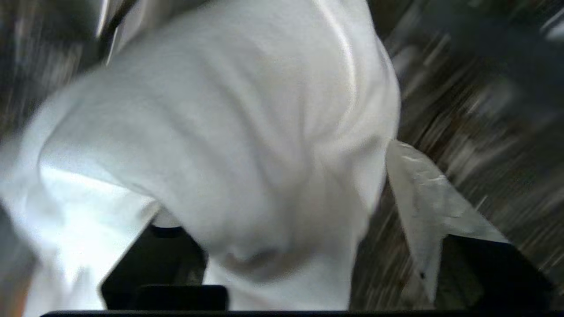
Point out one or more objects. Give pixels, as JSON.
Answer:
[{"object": "white shirt", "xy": [246, 132]}]

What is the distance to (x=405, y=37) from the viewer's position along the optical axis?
0.35 m

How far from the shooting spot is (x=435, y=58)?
1.085 ft

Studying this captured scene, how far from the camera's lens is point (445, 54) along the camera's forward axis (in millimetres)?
322

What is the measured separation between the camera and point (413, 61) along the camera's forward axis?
0.35 m
